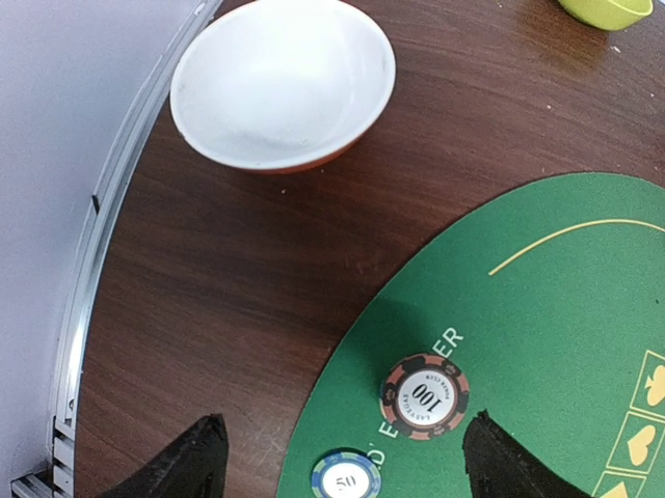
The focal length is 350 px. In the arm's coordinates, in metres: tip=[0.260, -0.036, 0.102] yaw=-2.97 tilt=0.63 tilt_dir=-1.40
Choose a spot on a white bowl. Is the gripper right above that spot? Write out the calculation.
White bowl: at (285, 80)
Going straight down, the gripper lands at: (348, 387)
Gap right in the image ≈ -0.038 m
Gap up in the image ≈ 0.183 m
Image right, in the arm's axes = (cos(yaw), sin(yaw)) = (cos(-2.97), sin(-2.97)) = (-0.985, -0.171)
Image up, in the arm's axes = (-sin(yaw), cos(yaw)) = (0.171, -0.985)
Move = gap right × image right + gap up × image up = -0.038 × (-0.985, -0.171) + 0.183 × (0.171, -0.985) = (0.069, -0.174) m
New position = tip + move = (0.260, -0.036) + (0.069, -0.174) = (0.329, -0.210) m
Distance to move = √(0.069² + (-0.174)²) = 0.187 m
Lined up (within 0.02 m)? 0.187 ≥ 0.02, so no
